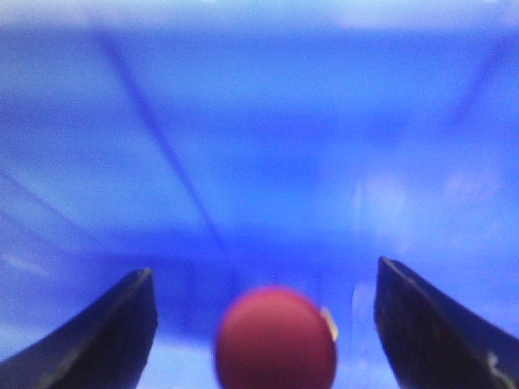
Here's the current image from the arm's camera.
How far off is the red button at 276,339 from the hand's fingertips in cm? Tell me briefly.
Roughly 1.9 cm.
